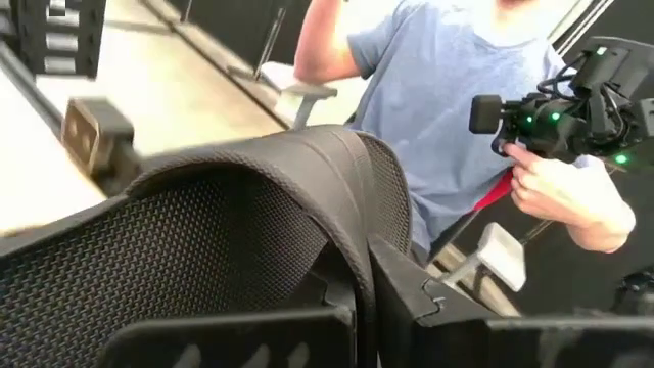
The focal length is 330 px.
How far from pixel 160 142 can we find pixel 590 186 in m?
1.583

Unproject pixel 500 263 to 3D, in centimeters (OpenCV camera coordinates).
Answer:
(30.5, 13.5, 58.7)

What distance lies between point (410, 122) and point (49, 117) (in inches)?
22.49

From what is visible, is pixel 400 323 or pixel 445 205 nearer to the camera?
pixel 400 323

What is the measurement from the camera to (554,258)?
5.538 ft

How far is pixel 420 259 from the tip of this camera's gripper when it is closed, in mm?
644

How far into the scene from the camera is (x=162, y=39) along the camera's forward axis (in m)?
2.323

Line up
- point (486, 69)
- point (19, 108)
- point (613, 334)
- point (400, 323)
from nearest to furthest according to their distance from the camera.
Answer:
1. point (613, 334)
2. point (400, 323)
3. point (19, 108)
4. point (486, 69)

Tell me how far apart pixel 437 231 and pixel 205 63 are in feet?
7.250

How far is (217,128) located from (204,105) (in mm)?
217

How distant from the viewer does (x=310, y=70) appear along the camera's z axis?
0.739 meters

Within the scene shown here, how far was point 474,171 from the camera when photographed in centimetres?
66.4

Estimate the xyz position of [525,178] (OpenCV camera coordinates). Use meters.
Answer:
(0.266, -0.012, 0.445)

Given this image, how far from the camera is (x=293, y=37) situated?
2.385m

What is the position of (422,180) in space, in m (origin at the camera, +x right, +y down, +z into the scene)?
(0.196, -0.015, 0.697)

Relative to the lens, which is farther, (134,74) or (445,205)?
(134,74)

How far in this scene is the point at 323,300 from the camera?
63 millimetres

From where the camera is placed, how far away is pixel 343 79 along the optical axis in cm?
77.9

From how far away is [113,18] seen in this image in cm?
220.5

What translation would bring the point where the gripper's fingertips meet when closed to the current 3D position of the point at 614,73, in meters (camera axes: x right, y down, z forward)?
(0.302, -0.144, 0.249)

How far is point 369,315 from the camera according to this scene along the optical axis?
77 millimetres

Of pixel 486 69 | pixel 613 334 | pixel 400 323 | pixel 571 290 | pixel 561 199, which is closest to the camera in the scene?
pixel 613 334

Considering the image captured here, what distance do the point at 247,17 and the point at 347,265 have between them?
2821 millimetres

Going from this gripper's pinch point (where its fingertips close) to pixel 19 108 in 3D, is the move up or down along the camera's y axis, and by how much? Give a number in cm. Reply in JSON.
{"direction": "up", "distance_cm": 8.7}

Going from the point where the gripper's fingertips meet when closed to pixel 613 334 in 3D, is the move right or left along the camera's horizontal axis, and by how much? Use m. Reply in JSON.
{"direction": "right", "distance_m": 0.019}

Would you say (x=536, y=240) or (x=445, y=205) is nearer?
(x=445, y=205)

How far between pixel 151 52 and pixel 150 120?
77.3 centimetres
